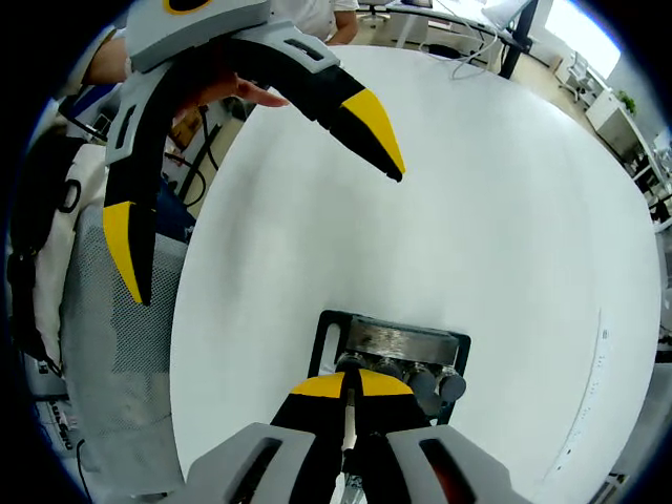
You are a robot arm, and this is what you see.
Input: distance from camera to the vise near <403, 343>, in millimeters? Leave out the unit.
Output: 142
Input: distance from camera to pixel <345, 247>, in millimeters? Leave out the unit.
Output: 204
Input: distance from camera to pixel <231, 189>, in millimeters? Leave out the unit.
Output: 232
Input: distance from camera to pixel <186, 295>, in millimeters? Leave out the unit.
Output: 211
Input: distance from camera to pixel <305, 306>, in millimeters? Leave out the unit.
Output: 196
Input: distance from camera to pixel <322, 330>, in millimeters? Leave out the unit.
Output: 186
